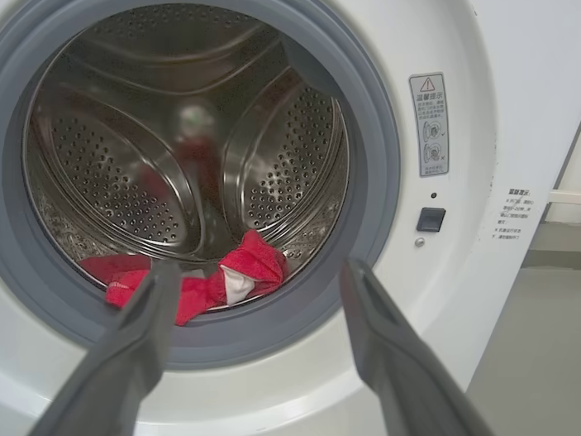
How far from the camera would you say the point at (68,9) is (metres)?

0.227 metres

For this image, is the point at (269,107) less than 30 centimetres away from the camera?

No

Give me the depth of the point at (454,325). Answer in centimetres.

39.2 centimetres

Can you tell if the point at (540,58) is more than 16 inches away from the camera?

No

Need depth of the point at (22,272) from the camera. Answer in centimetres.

29.7 centimetres

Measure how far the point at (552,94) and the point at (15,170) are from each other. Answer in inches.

16.2 inches

